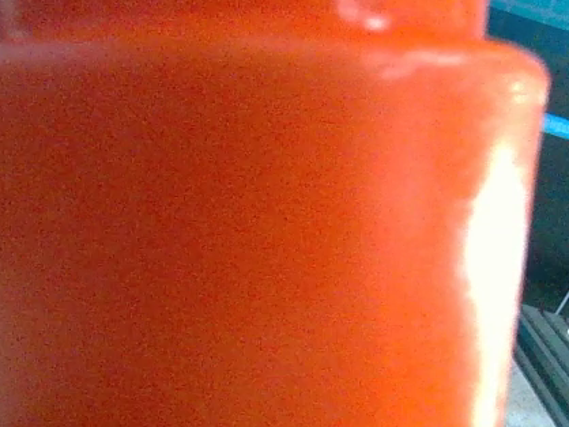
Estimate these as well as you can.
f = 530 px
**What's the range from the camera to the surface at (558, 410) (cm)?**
I'd say 50.5 centimetres.

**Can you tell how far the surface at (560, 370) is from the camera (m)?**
Somewhere near 0.547 metres.

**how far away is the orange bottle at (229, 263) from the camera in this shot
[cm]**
Depth: 4.4 centimetres.

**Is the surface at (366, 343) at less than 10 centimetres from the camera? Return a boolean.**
True

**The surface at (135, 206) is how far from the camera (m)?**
Depth: 0.043 metres.

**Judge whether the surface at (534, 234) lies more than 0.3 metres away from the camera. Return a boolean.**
True

